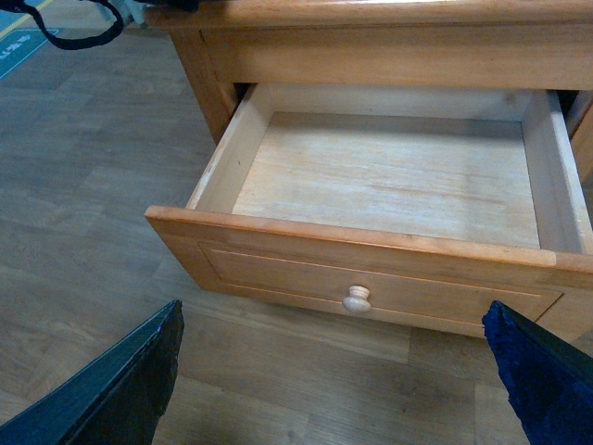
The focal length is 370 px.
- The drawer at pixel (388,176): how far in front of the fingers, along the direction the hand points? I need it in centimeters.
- around 32.5cm
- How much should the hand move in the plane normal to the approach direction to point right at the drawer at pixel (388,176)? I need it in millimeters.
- 97mm to the right and 94mm down
